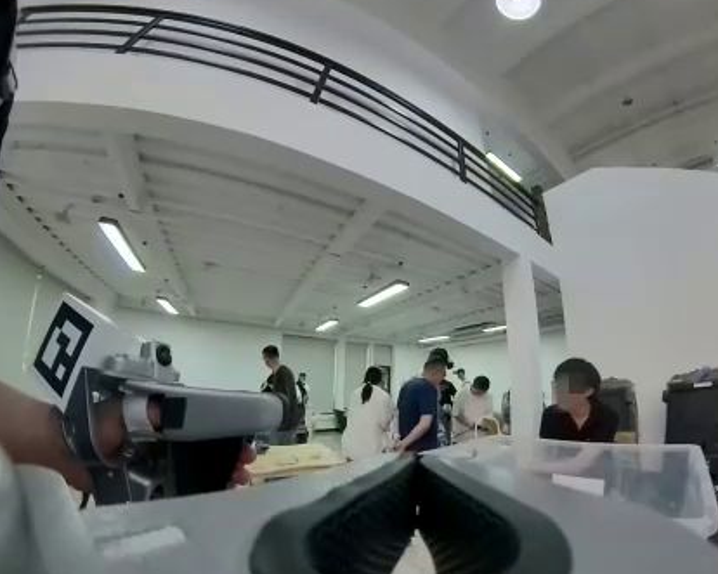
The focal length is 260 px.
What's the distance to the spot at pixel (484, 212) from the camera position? 217.9 cm
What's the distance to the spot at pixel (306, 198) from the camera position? 227.1 cm
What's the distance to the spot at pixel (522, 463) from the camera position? 58.3 cm
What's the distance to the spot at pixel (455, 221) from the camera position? 197.9 cm
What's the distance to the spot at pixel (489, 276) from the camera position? 306.5 cm
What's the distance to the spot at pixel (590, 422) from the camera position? 81.7 cm
